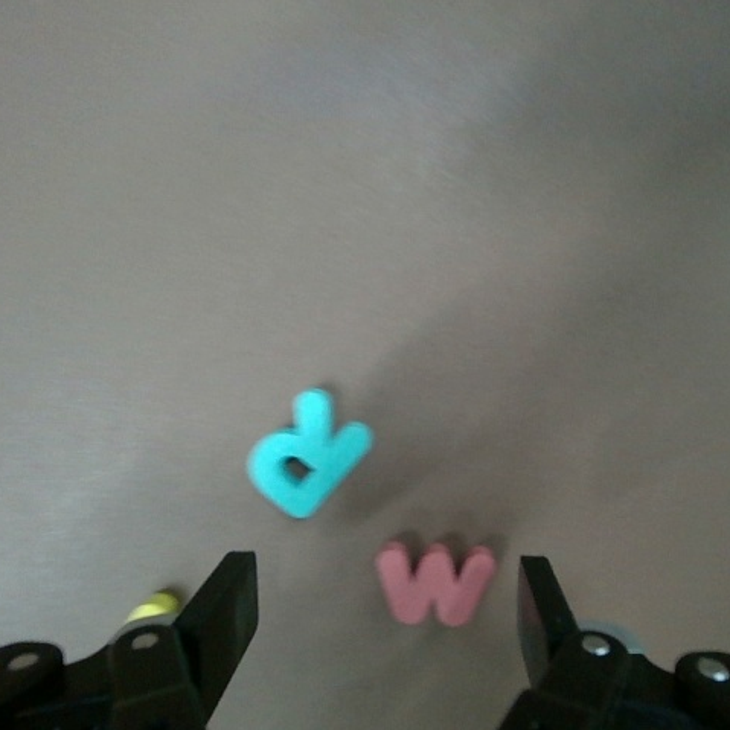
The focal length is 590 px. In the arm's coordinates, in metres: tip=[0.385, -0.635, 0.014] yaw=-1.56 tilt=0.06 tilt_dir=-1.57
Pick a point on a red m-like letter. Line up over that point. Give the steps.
Red m-like letter: pixel (436, 581)
Going straight down, the gripper lands at: (386, 567)
Gap right in the image ~ 0.015 m
Gap up in the image ~ -0.004 m
Image right, in the arm's axes = (cos(yaw), sin(yaw)) = (cos(-1.56), sin(-1.56)) = (0.011, -1.000)
Image up, in the arm's axes = (-sin(yaw), cos(yaw)) = (1.000, 0.011)
Move = gap right * image right + gap up * image up = 0.015 * (0.011, -1.000) + (-0.004) * (1.000, 0.011) = (-0.004, -0.015) m
Goal = tip + move = (0.385, -0.635) + (-0.004, -0.015) = (0.381, -0.650) m
Length of the move = sqrt((-0.004)**2 + (-0.015)**2) = 0.016 m
Lined up before the move (within 0.02 m)? 0.016 < 0.02, so yes
